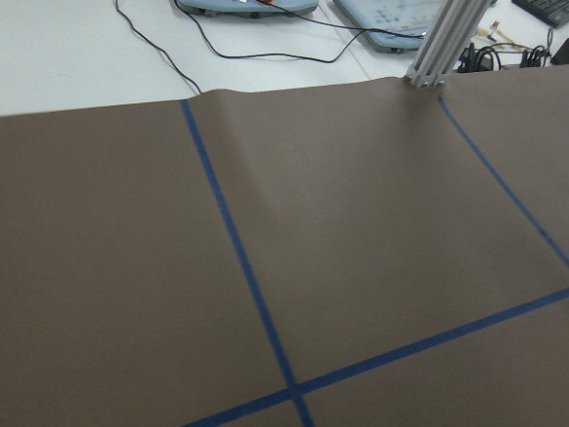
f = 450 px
the depth at pixel (503, 419)? A rough figure will do.

Approximately 44 centimetres

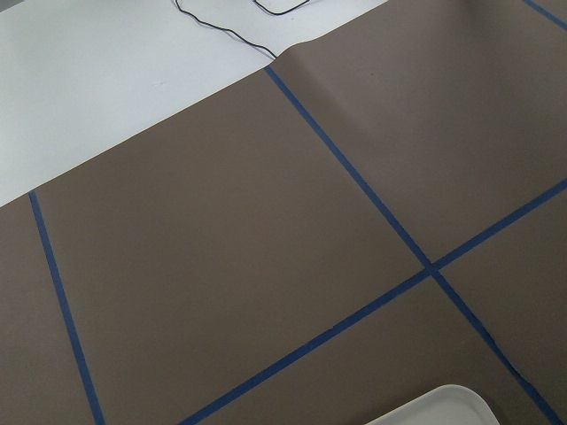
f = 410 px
the depth at pixel (318, 295)? A rough figure will do.

Approximately 48 centimetres

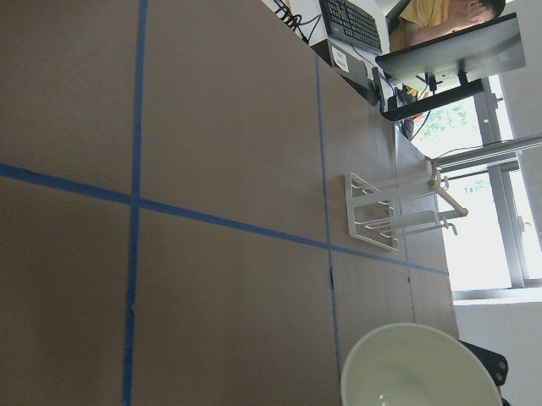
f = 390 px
the depth at pixel (57, 18)? A rough figure will do.

Approximately 37 centimetres

